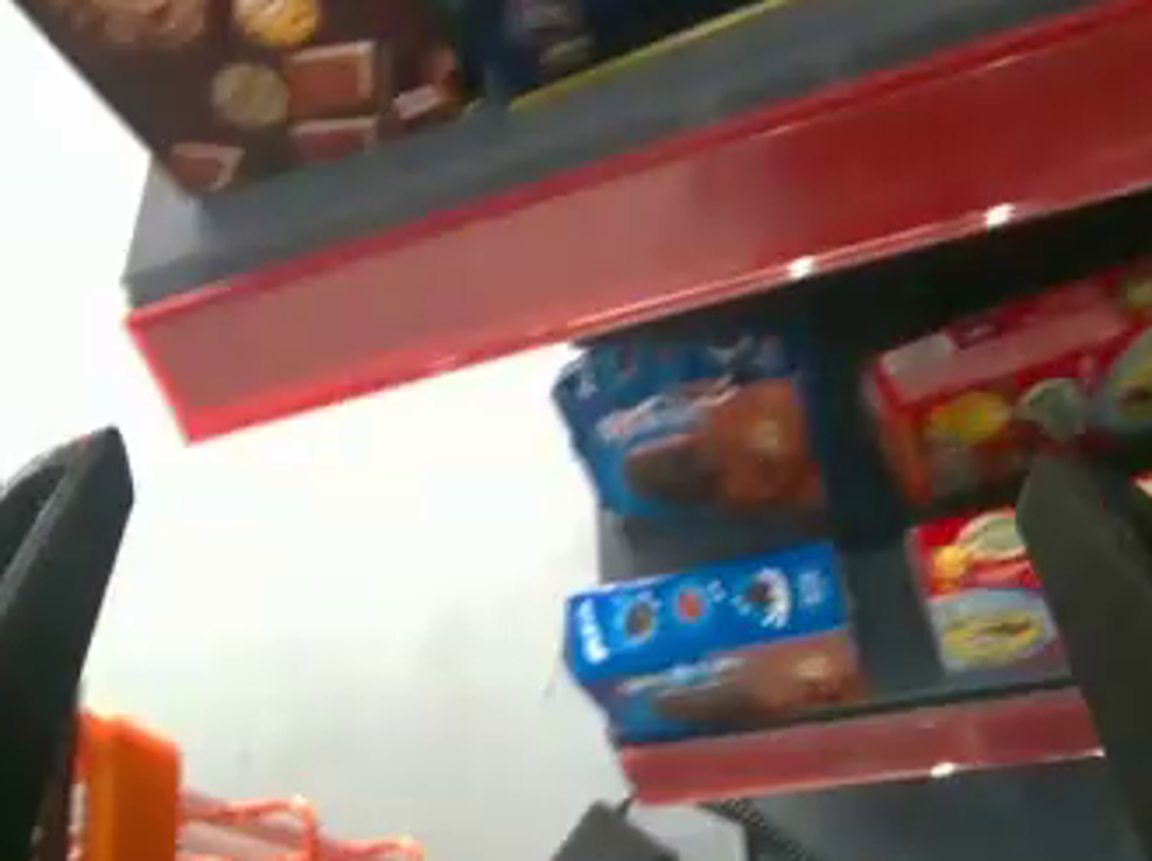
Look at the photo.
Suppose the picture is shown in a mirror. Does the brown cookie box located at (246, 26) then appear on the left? no
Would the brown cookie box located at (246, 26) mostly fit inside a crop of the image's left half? yes
